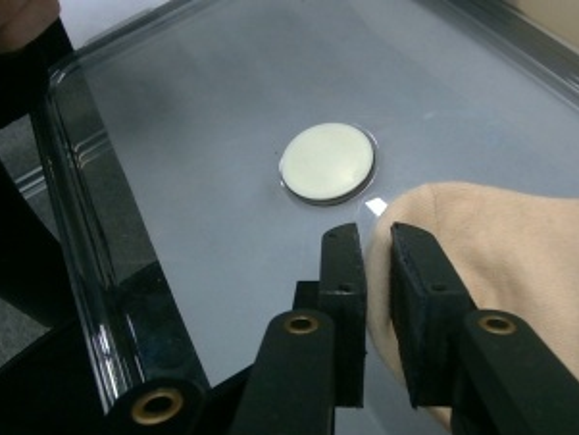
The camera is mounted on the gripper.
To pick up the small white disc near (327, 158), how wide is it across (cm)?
~3.5cm
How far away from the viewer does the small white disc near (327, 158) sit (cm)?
~15.6cm
